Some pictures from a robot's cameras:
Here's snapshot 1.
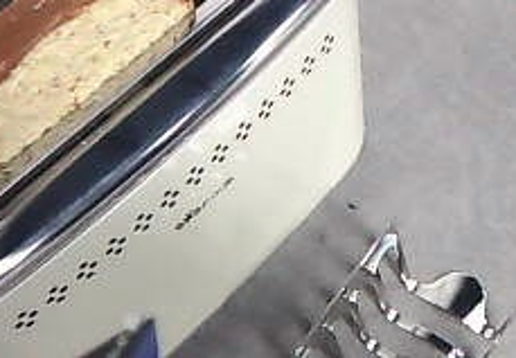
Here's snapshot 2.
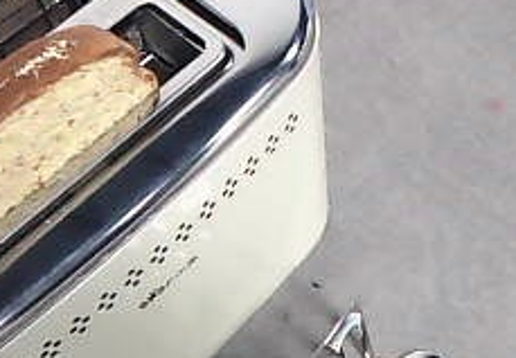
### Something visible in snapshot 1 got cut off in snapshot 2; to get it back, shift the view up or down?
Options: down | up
down

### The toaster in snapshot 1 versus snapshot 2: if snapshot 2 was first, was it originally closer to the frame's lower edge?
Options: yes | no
yes

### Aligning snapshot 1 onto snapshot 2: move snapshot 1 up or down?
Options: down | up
down

